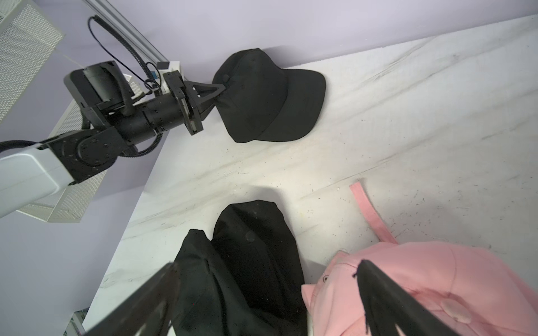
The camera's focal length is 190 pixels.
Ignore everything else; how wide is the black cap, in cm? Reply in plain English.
My estimate is 21.7 cm.
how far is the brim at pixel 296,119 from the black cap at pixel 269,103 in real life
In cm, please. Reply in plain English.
About 6.4 cm apart.
